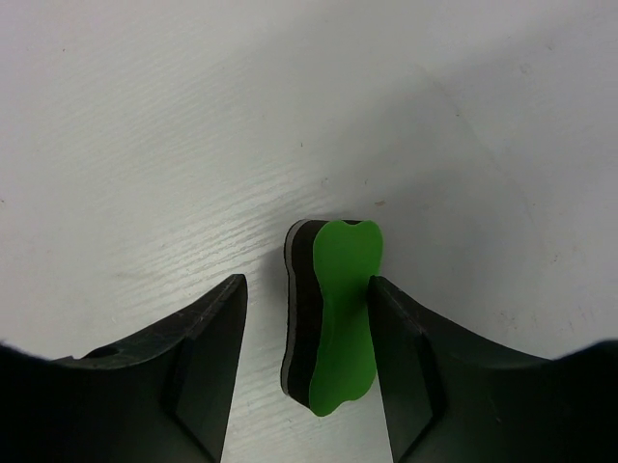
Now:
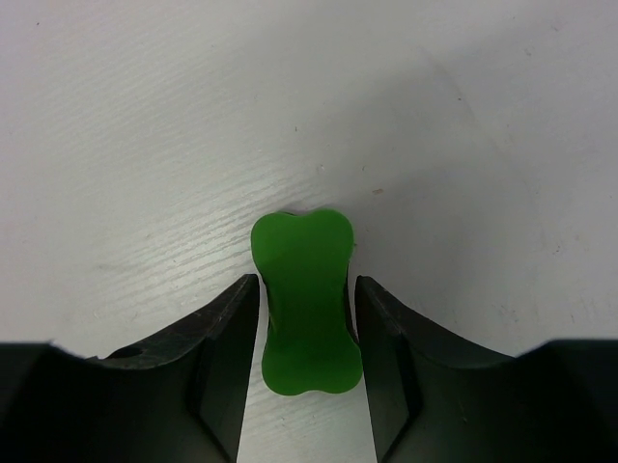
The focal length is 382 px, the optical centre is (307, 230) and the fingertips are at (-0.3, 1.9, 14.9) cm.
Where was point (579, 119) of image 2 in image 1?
[574, 133]
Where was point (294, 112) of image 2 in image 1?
[299, 129]
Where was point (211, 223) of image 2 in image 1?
[222, 233]
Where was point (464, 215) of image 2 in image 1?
[465, 225]
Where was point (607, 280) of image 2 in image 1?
[605, 289]
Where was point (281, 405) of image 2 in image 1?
[288, 408]
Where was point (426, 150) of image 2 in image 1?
[426, 164]
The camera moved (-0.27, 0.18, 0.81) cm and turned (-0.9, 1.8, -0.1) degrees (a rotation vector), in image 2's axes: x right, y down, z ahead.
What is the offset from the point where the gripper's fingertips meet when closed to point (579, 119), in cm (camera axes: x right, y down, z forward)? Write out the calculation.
Match in image 1: (574, 133)
Lens distortion: small
Corrected for the turn = (574, 133) rotated by (0.9, -1.8, 0.1) degrees = (558, 129)
Shift in x = 558 − 579 = -21 px
Pixels from centre = 558 − 307 = 251 px
Depth = (focal length × move right − pixels from centre × move ahead) ÷ shift = (382 × (-0.27) − 251 × 0.81) ÷ (-21) = (-103.14 − 203.31) ÷ (-21) = -306.45 ÷ (-21) = 14.6 cm
Right of the camera ≈ 10.6 cm
Down from the camera ≈ -4.3 cm
From the fingertips = (right, down, depth) − fingertips = (10.6, -4.3, 14.6) − (-0.3, 1.9, 14.9) = (10.9, -6.2, -0.3) cm
Between the fingers? no
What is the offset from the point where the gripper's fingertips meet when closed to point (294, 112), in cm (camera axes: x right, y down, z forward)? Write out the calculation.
Match in image 1: (299, 129)
Lens distortion: small
Corrected for the turn = (299, 129) rotated by (0.9, -1.8, 0.1) degrees = (287, 122)
Shift in y = 122 − 112 = 10 px
Pixels from centre = 122 − 230 = -108 px
Depth = (focal length × move down − pixels from centre × move ahead) ÷ shift = (382 × 0.18 − (-108) × 0.81) ÷ 10 = (68.76 − (-87.48)) ÷ 10 = 156.24 ÷ 10 = 15.6 cm
Right of the camera = (x − centre x) × depth ÷ focal length = (294 − 307) × 15.6 ÷ 382 = -0.5 cm
Down from the camera = (y − centre y) × depth ÷ focal length = (112 − 230) × 15.6 ÷ 382 = -4.8 cm
From the fingertips = (right, down, depth) − fingertips = (-0.5, -4.8, 15.6) − (-0.3, 1.9, 14.9) = (-0.2, -6.7, 0.7) cm
Between the fingers? no
